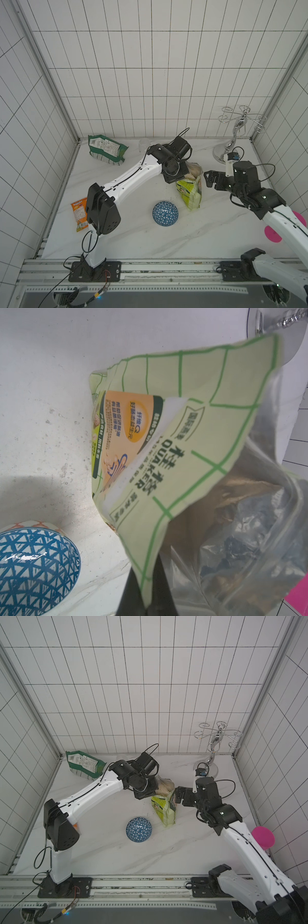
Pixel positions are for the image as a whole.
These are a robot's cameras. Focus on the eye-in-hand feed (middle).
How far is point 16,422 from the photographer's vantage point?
18.6cm

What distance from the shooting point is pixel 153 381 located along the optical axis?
0.292ft

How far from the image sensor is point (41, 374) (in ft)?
0.614

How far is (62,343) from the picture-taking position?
19.0 centimetres

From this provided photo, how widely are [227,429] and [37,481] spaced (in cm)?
23.6

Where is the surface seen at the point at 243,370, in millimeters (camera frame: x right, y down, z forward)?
(28, -27, 58)

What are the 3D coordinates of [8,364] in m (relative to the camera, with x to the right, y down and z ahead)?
(-0.155, -0.097, 0.171)

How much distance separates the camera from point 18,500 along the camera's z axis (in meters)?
0.206

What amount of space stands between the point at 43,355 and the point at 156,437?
190mm

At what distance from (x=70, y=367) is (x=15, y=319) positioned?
62mm

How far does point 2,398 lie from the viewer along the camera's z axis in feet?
0.572

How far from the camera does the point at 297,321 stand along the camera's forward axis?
0.318 metres

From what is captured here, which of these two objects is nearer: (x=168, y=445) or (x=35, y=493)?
(x=168, y=445)

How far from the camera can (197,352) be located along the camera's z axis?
0.070m

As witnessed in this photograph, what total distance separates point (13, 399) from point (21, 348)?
51mm

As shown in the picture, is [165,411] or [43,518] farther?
[43,518]

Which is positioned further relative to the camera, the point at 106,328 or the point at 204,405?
the point at 106,328
